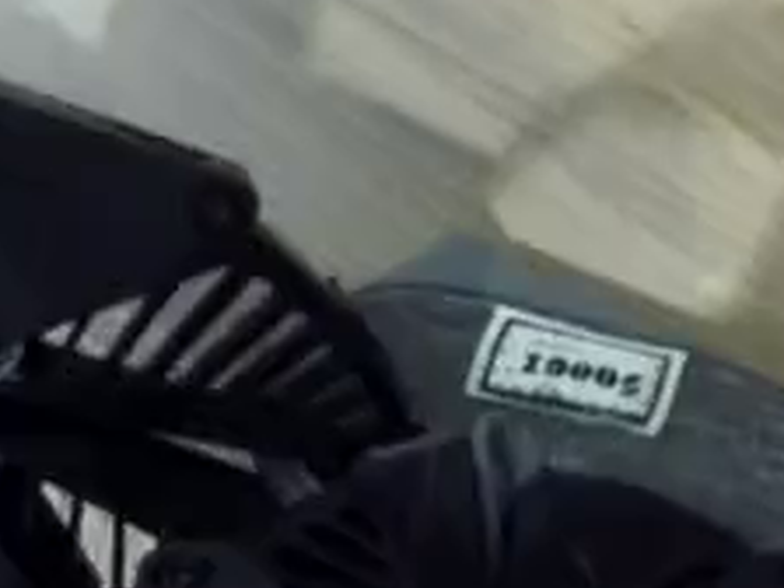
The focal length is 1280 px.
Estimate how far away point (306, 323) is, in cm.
19.8
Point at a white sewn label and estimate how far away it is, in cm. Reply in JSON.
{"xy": [561, 369], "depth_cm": 22.9}
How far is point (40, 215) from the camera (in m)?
0.17
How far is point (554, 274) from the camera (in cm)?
26.3
